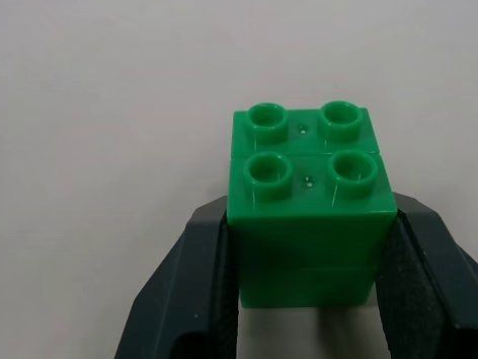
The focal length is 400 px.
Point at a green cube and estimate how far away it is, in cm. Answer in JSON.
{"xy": [311, 208], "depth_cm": 7.8}
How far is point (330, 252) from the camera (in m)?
0.086
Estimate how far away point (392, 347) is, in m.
0.083
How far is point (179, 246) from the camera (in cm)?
7.2
